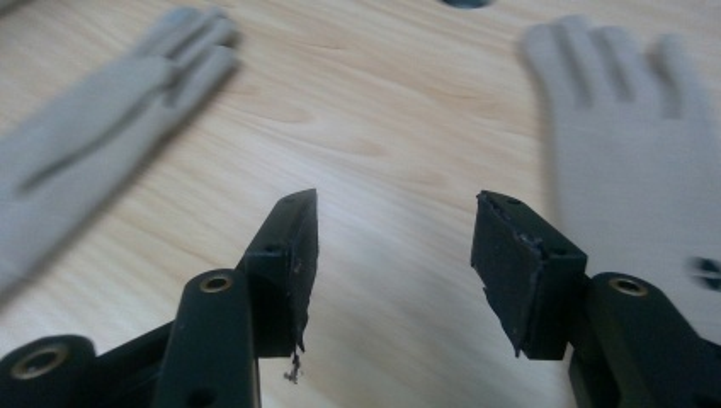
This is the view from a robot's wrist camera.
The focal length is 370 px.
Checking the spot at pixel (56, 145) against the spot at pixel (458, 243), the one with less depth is the spot at pixel (458, 243).
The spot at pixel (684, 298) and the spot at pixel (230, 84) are 25 centimetres apart.
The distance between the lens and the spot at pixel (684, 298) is 15 centimetres.
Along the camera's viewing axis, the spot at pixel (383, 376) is 15 centimetres out.
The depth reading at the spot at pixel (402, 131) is 21 centimetres.
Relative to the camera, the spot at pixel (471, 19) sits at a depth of 26 centimetres.
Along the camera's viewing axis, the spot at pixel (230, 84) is 23 centimetres out.
